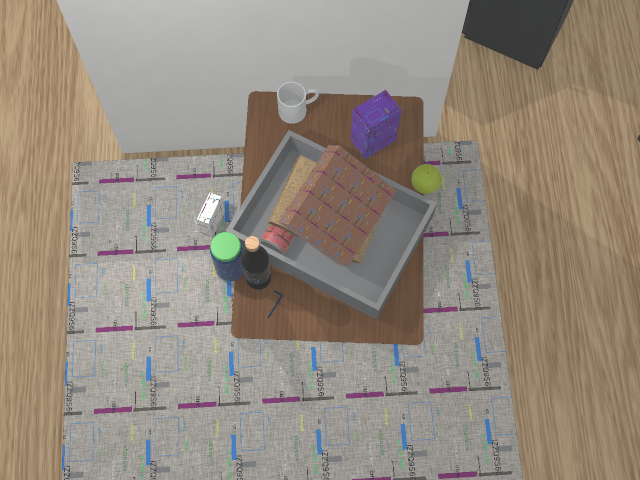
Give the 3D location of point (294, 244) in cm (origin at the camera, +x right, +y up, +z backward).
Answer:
(-6.1, -1.1, -228.9)

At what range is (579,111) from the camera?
10.461 ft

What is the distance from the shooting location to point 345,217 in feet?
7.07

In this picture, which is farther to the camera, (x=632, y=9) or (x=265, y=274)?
(x=632, y=9)

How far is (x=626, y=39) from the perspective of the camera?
10.790ft

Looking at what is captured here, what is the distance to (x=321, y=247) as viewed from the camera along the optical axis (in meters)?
2.14

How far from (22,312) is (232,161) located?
0.99 m

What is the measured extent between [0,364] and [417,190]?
4.626 feet

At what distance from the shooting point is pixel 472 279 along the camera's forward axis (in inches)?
89.06

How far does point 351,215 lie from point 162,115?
98.6 cm

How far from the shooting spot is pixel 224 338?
7.250 ft

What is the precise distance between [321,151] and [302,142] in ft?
0.17

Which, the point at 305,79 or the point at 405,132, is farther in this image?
the point at 305,79

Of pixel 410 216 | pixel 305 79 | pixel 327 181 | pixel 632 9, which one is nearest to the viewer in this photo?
pixel 327 181

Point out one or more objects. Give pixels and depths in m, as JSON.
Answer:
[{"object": "mug", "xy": [293, 101], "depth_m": 2.427}]

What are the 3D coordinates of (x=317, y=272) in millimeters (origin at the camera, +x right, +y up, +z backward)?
(-6, -77, -2264)

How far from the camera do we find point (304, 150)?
2346mm

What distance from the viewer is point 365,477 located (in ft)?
6.88
